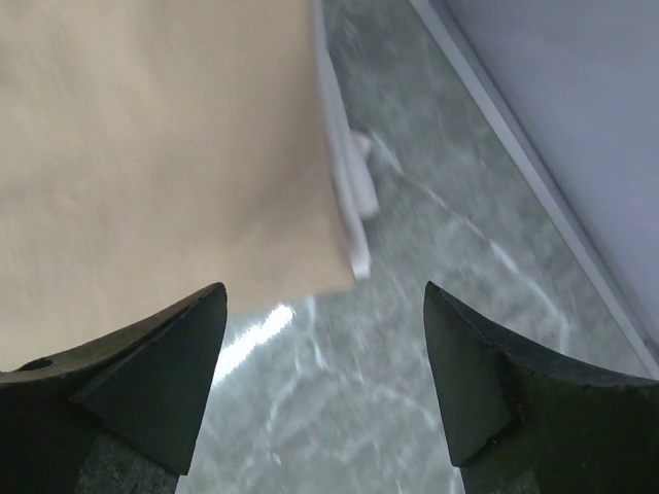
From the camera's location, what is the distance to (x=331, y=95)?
0.202 m

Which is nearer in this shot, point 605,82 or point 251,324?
point 605,82

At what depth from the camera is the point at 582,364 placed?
79 mm

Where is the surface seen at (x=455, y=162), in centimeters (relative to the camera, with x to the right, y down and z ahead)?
(7.3, -5.1, 25.1)

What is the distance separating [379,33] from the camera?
0.223m

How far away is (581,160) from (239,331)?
0.232 metres

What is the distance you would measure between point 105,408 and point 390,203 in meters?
0.203

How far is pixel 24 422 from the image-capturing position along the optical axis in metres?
0.055

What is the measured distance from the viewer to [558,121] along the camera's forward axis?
219 millimetres

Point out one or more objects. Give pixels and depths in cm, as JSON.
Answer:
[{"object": "cream-white folded t-shirt", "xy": [347, 196], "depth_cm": 21.6}]

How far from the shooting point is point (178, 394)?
10.6 centimetres

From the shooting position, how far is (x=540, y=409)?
0.063 meters

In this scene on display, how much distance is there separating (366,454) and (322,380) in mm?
78

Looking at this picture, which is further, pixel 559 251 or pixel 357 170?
pixel 559 251

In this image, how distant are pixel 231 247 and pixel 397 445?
0.718ft

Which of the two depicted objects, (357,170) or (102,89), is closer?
(102,89)

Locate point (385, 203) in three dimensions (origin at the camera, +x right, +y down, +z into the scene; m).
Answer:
(0.030, -0.026, 0.253)

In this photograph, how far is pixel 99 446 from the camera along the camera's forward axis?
0.237ft
